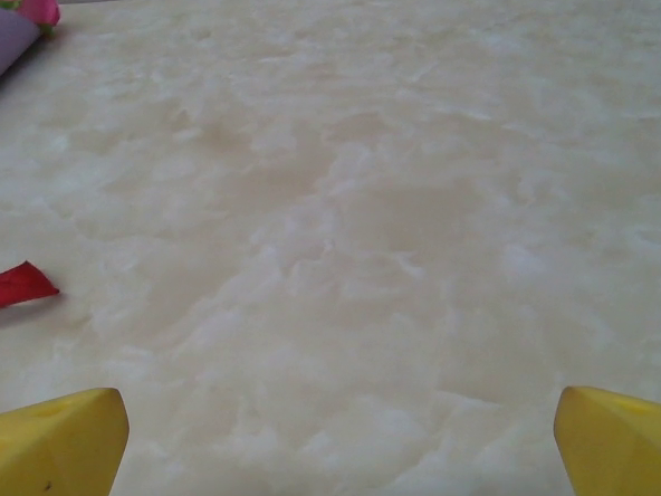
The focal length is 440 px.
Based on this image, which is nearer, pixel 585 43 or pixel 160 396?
pixel 160 396

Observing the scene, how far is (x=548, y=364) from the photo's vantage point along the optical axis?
163 mm

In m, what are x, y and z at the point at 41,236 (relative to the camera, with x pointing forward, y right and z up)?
(0.224, -0.147, 0.006)

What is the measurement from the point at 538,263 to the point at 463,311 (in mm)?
44

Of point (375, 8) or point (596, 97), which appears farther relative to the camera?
point (375, 8)

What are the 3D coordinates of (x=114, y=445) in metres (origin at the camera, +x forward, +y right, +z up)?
(0.091, -0.044, -0.040)

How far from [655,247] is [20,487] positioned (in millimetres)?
234

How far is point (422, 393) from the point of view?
0.525 feet

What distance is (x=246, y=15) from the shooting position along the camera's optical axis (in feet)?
1.213

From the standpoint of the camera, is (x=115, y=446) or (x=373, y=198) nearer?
(x=115, y=446)

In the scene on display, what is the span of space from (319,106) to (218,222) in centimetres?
10.8

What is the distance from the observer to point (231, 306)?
19.0 cm

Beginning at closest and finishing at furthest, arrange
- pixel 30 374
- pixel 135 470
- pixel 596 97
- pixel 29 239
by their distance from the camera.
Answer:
pixel 135 470
pixel 30 374
pixel 29 239
pixel 596 97

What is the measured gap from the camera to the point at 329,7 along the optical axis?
1.208ft

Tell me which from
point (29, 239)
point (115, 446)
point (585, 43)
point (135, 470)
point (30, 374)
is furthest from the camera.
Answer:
point (585, 43)

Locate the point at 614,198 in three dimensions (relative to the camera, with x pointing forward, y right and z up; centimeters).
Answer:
(21.3, 14.1, 2.5)

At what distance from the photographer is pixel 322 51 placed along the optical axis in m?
0.322

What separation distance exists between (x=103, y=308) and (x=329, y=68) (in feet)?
0.703

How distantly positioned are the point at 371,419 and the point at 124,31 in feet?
1.213

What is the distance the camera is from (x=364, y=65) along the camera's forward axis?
1.004ft

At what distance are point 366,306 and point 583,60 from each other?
0.244m

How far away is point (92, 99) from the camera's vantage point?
11.91 inches

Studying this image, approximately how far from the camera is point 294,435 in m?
0.154
